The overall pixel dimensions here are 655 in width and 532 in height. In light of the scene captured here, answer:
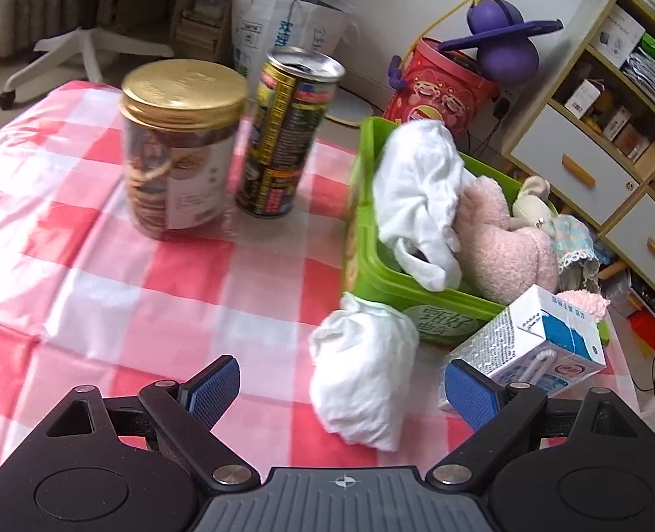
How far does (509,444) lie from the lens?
0.07 meters

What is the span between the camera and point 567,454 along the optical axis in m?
0.06

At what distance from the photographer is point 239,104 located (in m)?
0.21

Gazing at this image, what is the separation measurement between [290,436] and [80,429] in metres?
0.14

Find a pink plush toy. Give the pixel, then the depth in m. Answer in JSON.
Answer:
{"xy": [504, 240], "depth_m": 0.229}

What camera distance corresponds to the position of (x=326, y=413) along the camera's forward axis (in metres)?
0.19

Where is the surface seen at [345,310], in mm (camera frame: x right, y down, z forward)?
(11, 29, 240)

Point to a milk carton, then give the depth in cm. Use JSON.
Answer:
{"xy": [535, 346], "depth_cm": 17.0}

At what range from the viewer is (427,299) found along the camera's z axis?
0.22 m

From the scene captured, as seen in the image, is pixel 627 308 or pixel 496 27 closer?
pixel 496 27

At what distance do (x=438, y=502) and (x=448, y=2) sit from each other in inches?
48.68

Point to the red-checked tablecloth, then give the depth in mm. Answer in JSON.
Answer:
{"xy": [95, 261], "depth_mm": 222}

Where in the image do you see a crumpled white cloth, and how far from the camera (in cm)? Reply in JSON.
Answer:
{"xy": [363, 366], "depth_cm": 19.2}

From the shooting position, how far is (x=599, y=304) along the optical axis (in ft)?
0.68

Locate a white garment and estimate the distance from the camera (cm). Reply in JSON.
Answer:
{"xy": [418, 191], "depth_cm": 22.0}

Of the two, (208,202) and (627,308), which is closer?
(208,202)

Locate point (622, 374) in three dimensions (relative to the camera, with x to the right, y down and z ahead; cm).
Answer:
(36.4, 13.2, 33.9)

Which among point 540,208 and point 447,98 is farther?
point 447,98

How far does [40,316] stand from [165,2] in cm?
164.5

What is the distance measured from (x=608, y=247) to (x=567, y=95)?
51.3 centimetres

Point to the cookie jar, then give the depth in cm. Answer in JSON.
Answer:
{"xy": [178, 152], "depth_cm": 20.1}

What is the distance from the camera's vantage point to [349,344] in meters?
0.21

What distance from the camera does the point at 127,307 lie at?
212 millimetres
